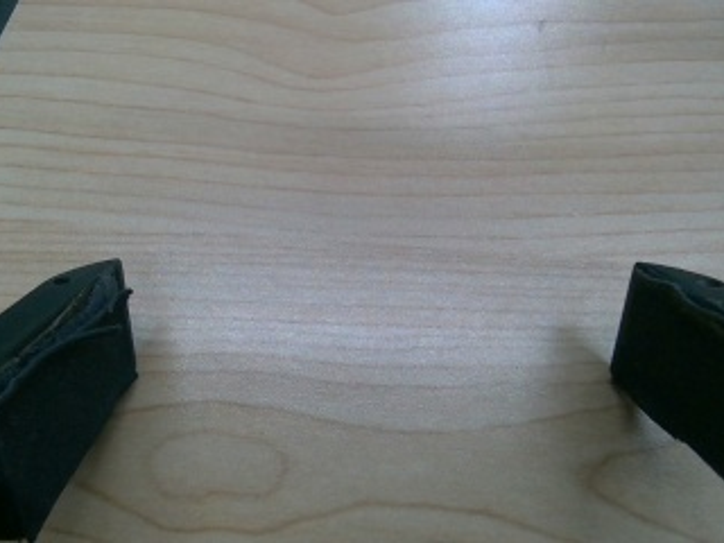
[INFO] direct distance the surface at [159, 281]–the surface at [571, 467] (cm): 9
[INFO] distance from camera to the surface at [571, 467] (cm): 9
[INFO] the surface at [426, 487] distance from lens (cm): 9
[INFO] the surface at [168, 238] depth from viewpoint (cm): 11
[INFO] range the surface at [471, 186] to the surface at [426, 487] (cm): 7
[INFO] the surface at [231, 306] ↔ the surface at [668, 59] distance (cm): 13
